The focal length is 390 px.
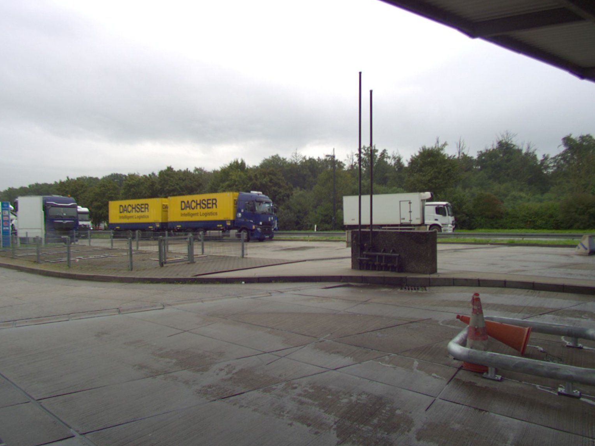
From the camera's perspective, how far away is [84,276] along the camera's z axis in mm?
10413

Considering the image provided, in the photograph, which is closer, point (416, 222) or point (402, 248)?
point (402, 248)

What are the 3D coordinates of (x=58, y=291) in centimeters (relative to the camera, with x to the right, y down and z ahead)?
(-554, 154, 872)

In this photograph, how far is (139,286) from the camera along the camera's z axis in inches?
374

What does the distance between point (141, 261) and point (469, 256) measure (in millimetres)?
12976

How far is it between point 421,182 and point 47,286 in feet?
133

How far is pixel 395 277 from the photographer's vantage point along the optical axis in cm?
941

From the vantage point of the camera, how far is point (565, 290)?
816 cm

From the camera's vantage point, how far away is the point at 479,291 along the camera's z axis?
818cm

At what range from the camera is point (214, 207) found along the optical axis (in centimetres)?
3231

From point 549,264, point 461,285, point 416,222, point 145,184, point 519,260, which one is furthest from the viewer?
point 145,184

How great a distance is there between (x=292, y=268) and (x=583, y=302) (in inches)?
261

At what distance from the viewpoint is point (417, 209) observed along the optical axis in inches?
1424

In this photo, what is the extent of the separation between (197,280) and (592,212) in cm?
3904

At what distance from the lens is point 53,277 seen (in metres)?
11.1

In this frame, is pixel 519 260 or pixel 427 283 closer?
pixel 427 283

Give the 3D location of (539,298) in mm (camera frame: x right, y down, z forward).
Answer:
(4541, 1391, 7643)

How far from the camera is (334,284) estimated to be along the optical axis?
936cm

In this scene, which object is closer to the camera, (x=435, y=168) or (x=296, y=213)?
(x=435, y=168)

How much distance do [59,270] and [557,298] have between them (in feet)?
41.9

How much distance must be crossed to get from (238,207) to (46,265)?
19.0 m

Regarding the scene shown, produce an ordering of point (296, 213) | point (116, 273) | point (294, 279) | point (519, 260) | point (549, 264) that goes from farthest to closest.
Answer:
point (296, 213) > point (519, 260) > point (549, 264) > point (116, 273) > point (294, 279)

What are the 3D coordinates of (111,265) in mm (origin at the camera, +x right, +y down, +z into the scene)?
(-6038, 1340, 12307)
